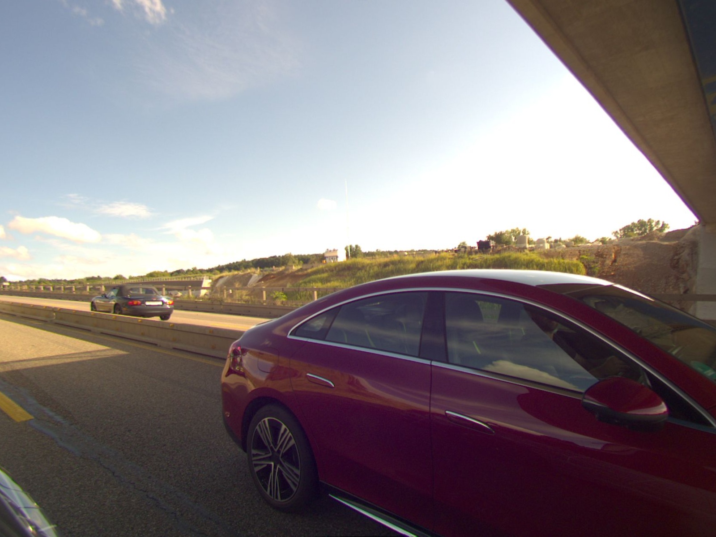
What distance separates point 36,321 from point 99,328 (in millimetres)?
5566

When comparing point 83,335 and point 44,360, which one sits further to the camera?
point 83,335

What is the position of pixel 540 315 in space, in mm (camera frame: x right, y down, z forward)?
(1277, 317, 3093)

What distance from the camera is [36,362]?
773 centimetres

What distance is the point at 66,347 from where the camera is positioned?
942 centimetres

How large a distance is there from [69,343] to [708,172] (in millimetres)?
27849

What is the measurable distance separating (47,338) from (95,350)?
3.13 meters

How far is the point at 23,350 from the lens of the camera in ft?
29.9

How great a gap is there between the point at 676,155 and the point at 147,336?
2184 cm

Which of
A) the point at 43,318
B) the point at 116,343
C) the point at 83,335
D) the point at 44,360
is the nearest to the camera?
the point at 44,360

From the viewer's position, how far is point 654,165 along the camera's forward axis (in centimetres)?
2057

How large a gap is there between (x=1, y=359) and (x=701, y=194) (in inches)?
1371

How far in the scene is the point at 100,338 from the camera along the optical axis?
1062cm

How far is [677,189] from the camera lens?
85.7 feet

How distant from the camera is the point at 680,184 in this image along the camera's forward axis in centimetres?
2499

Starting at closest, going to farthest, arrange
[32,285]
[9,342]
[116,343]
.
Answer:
[116,343] → [9,342] → [32,285]

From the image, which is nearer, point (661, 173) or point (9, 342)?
point (9, 342)

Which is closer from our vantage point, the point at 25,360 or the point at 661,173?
the point at 25,360

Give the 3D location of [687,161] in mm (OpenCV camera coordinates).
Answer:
(15270, -4819, 20406)

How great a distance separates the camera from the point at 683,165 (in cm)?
2104

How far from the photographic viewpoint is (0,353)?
881cm

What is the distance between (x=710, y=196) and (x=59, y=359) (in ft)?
114

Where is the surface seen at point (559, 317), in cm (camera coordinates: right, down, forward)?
(139, 33, 306)
